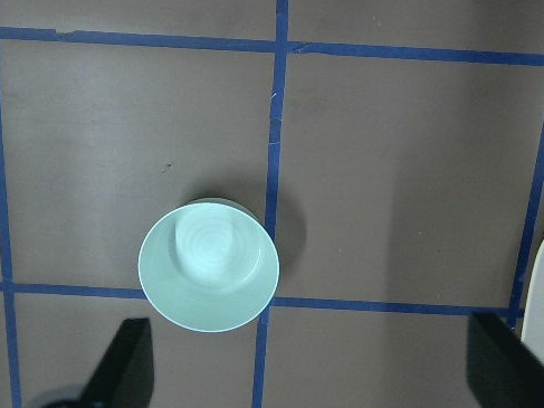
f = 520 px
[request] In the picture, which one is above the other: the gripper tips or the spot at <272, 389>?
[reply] the gripper tips
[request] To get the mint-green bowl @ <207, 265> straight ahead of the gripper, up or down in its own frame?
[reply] down
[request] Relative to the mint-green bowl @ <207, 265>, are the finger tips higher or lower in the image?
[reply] lower
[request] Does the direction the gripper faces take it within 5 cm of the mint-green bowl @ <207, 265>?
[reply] no
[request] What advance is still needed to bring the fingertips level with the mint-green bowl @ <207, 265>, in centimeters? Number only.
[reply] 32.4
